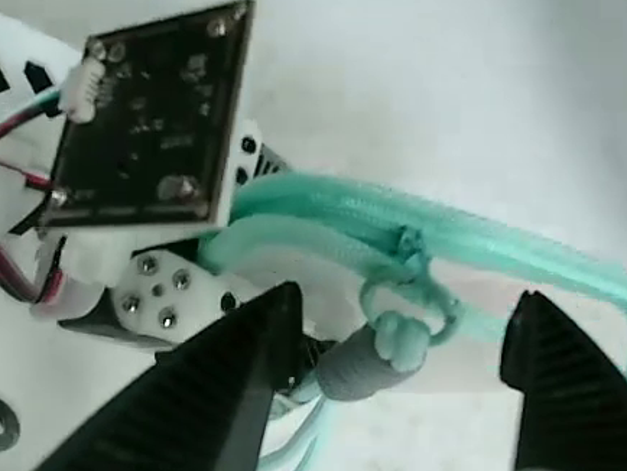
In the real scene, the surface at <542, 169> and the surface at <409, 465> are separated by 23.1 centimetres, point to point.
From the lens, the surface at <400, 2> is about 47.5 centimetres away.
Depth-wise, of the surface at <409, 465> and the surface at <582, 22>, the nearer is the surface at <409, 465>.
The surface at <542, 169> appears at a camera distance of 47.8 centimetres.
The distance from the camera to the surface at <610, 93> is 51.4 centimetres.
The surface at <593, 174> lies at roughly 49.0 centimetres from the camera.
